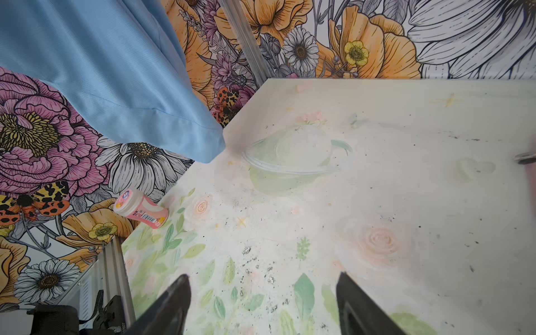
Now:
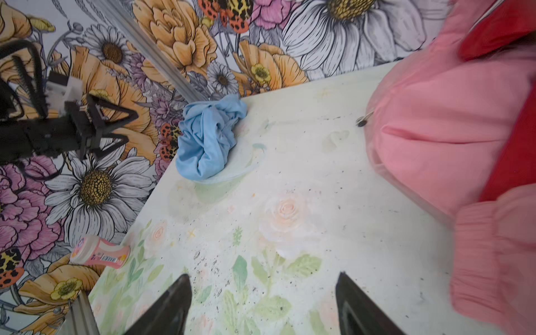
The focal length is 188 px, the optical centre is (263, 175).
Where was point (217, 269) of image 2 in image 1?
[273, 279]
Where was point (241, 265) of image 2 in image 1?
[307, 287]
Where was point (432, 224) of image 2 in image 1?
out of view
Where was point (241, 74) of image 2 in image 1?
[328, 49]
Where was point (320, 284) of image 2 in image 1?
out of view
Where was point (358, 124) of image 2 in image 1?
[520, 160]
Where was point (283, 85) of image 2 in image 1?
[379, 75]
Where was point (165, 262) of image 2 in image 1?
[207, 243]
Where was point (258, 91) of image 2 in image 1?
[341, 75]
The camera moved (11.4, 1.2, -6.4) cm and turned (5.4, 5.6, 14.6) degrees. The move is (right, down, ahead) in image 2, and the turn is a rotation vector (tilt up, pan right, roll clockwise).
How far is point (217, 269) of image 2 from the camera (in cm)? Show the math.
Same point in image 1: (273, 279)
Lens distortion: small, but non-square pixels can throw off triangulation
Depth by eye ≈ 34.8 cm
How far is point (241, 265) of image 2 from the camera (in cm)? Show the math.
Same point in image 1: (307, 287)
Lens distortion: small, but non-square pixels can throw off triangulation
Depth by eye ≈ 32.6 cm
